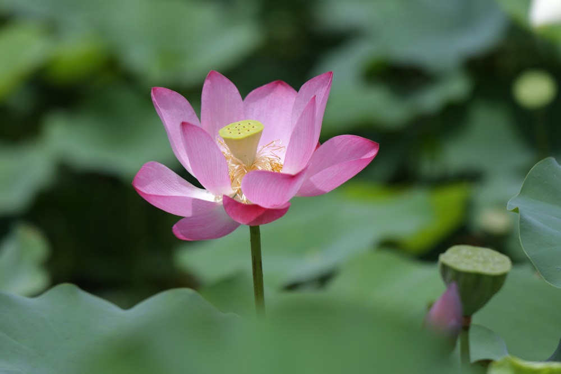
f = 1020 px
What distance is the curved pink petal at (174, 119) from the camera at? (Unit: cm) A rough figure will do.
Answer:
Close to 90 centimetres.
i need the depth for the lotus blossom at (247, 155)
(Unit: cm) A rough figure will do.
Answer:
Estimated at 90 centimetres.
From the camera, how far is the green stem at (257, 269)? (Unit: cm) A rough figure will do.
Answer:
The green stem at (257, 269) sits about 82 centimetres away.
